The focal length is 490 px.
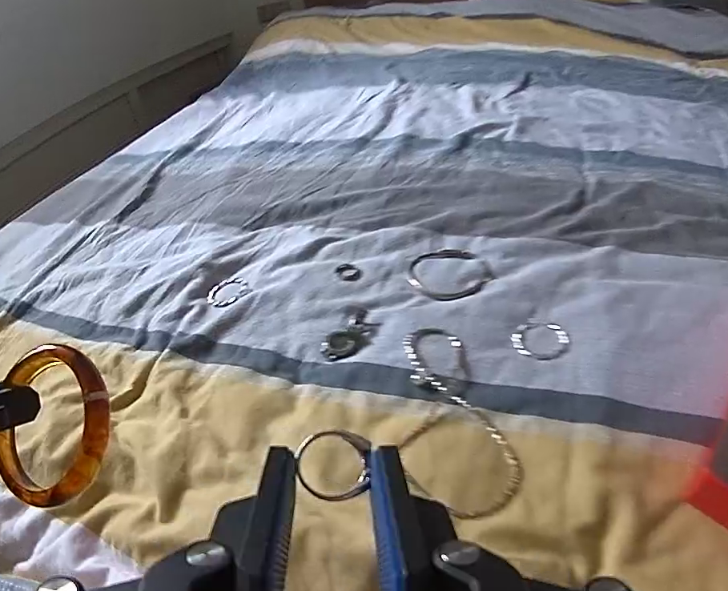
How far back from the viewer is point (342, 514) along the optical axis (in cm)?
25.5

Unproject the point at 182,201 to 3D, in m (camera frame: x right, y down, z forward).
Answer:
(-0.256, -0.137, 0.659)

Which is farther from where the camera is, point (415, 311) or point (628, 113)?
point (628, 113)

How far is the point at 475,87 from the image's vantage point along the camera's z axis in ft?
2.97

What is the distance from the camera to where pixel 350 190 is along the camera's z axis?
585mm

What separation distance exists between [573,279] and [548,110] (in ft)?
1.59

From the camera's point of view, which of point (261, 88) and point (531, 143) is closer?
point (531, 143)

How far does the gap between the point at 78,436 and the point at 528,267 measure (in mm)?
407

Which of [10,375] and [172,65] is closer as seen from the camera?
[10,375]

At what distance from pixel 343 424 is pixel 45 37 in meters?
1.67

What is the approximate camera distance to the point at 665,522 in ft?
0.73

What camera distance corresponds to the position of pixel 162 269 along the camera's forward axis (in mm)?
513

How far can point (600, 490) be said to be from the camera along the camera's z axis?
0.24m

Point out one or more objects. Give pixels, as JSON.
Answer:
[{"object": "thin silver ring", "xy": [309, 482]}, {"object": "chain", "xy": [516, 475]}, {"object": "wire bangle", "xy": [449, 274]}]

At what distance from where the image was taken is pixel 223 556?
2.80 inches

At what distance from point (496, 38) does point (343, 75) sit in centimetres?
46.9

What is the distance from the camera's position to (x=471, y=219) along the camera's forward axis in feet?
1.62

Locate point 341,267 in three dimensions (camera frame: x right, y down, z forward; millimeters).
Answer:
(-21, -26, 457)
